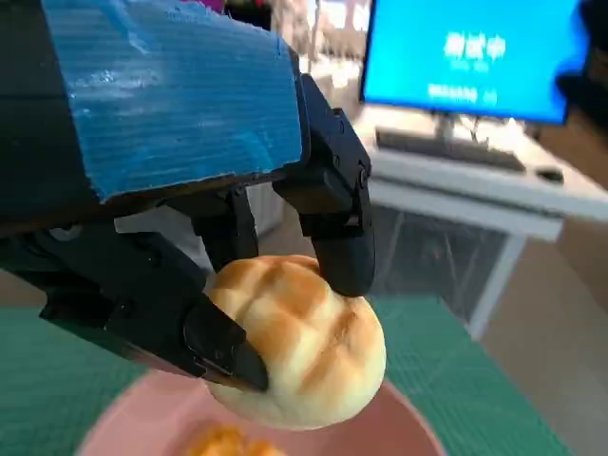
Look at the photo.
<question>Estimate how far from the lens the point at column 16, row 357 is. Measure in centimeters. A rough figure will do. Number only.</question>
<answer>34</answer>
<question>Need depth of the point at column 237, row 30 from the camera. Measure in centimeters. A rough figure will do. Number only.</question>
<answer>7</answer>
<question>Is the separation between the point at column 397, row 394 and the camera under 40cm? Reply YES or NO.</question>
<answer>YES</answer>
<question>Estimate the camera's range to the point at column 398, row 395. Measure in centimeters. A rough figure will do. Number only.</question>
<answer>25</answer>
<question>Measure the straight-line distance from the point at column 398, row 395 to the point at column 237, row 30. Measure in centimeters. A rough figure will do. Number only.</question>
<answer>25</answer>
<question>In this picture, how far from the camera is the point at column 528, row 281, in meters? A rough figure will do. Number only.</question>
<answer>2.08</answer>
